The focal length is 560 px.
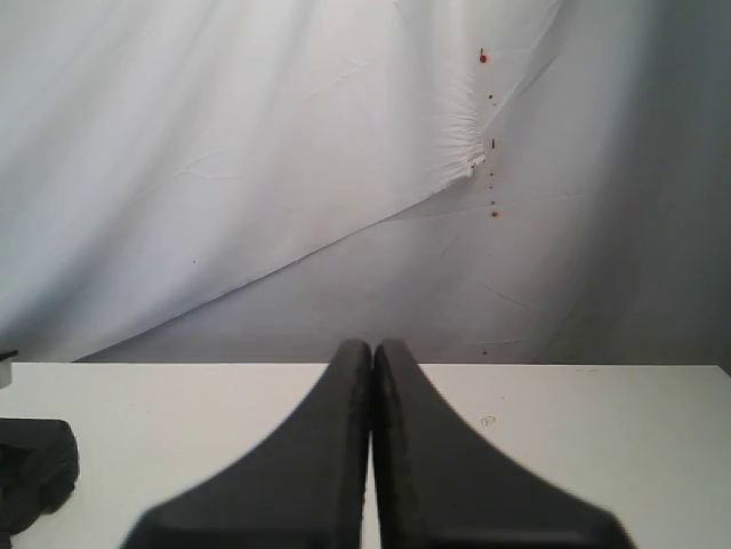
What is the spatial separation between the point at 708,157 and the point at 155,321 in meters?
0.956

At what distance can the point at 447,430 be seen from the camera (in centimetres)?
8.0

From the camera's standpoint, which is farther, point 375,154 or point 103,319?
point 103,319

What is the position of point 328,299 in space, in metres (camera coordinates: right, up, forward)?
(-0.064, -0.085, 0.994)

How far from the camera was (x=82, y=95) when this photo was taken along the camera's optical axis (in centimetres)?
92.2

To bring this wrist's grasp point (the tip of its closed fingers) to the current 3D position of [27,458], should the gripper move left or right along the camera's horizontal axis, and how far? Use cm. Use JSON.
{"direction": "left", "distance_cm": 27.2}

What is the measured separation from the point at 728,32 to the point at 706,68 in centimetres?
5.3

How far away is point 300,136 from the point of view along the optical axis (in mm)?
907

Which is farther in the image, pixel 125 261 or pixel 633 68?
pixel 125 261

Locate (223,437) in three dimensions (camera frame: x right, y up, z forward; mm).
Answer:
(-144, -190, 579)

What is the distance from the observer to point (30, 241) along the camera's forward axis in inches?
39.84

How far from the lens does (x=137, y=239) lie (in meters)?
0.996

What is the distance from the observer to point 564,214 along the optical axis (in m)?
0.896

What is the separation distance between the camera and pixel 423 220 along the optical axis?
0.927m

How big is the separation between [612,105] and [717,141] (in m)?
0.160

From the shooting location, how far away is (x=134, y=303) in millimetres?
1041

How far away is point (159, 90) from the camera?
2.979 feet

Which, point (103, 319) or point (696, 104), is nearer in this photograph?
point (696, 104)

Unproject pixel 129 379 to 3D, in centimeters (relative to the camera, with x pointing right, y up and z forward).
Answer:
(-29.9, -16.3, 72.4)

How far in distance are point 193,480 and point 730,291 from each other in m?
0.837

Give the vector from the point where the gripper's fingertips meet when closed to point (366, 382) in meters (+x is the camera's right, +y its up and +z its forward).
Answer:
(-0.001, 0.011, -0.023)

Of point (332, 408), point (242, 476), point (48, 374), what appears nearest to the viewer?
point (242, 476)

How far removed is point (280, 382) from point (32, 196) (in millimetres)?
612

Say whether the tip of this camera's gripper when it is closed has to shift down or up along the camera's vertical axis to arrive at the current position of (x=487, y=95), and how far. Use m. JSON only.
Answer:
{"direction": "up", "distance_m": 0.271}

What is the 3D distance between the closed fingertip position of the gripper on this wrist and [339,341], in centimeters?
90.7

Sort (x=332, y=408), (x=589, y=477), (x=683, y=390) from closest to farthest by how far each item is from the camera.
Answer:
(x=332, y=408)
(x=589, y=477)
(x=683, y=390)

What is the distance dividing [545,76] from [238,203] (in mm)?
527
